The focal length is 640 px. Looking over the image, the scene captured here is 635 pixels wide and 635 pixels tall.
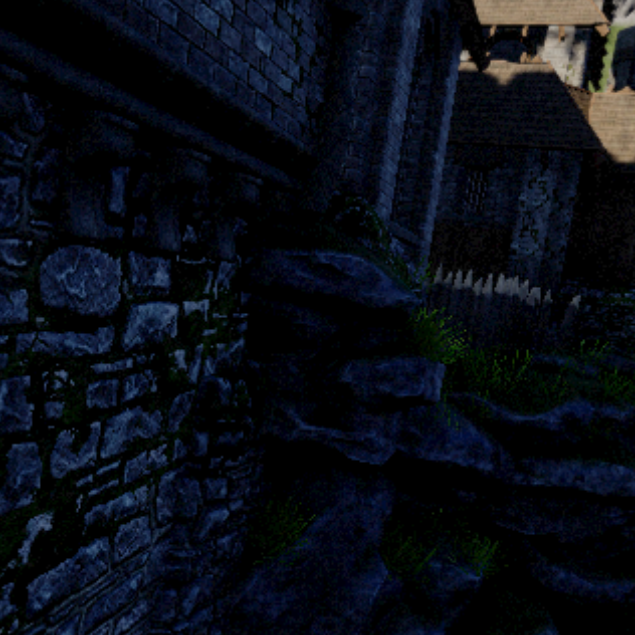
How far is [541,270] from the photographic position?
791 inches

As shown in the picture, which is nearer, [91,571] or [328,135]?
[91,571]

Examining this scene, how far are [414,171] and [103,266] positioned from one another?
930cm

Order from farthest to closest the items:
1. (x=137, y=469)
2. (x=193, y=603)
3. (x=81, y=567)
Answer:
(x=193, y=603) > (x=137, y=469) > (x=81, y=567)

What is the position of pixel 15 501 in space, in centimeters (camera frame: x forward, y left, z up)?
(433, 208, -127)

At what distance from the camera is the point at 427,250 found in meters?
14.3

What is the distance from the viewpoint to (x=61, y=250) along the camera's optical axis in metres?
4.40

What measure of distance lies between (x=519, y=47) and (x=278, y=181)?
32.1 m

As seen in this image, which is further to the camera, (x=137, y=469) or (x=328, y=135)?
(x=328, y=135)

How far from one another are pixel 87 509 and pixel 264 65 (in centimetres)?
413

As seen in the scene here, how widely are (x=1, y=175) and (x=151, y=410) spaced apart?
255cm

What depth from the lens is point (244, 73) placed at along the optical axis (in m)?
5.58

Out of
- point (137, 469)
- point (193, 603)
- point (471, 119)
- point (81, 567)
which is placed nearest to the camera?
point (81, 567)

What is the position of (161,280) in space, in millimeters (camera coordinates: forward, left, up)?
(5571, 1359, 309)

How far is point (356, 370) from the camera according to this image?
7.88m

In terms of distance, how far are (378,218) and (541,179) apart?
1204cm

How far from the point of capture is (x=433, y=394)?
30.7ft

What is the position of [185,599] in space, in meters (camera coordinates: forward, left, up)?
(6.50, 1.36, -2.92)

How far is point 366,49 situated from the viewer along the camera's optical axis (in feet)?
31.5

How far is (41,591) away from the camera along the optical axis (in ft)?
15.4

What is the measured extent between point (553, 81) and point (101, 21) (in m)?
20.2

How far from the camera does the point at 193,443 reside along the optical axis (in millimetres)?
6445

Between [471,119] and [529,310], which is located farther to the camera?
[471,119]
